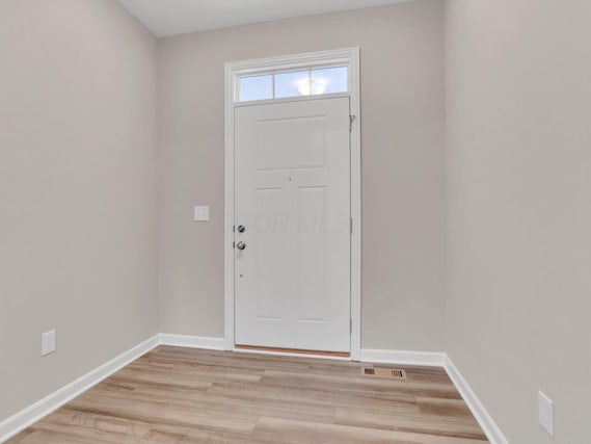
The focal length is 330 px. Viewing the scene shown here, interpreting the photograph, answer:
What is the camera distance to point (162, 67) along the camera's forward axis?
299 cm

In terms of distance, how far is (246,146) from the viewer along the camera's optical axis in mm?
2829

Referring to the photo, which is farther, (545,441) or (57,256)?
(57,256)

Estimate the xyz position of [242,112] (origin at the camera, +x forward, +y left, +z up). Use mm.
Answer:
(2841, 468, 957)

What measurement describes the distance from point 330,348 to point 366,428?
0.93 metres

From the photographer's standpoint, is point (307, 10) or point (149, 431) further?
point (307, 10)

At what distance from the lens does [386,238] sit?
264 centimetres

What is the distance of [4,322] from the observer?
1630 millimetres

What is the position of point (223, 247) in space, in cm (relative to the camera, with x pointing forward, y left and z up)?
(287, 64, -23)

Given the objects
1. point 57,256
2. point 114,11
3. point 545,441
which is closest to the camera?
point 545,441

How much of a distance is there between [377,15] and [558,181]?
2.12m

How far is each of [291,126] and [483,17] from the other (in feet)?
4.75

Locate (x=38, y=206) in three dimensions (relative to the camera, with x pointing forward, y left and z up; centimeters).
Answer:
(182, 149, 9)

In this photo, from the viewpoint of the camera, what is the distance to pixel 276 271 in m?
2.78

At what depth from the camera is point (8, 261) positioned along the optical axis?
1.66 m

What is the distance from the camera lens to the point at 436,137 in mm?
2582

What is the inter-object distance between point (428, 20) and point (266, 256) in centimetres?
227

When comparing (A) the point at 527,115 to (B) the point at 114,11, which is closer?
(A) the point at 527,115

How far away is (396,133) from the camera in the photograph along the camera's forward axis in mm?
2628

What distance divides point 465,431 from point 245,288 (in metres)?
1.78

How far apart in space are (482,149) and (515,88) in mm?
416

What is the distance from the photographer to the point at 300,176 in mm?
2739

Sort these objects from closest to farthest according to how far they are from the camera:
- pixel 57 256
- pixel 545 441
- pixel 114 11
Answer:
pixel 545 441 → pixel 57 256 → pixel 114 11
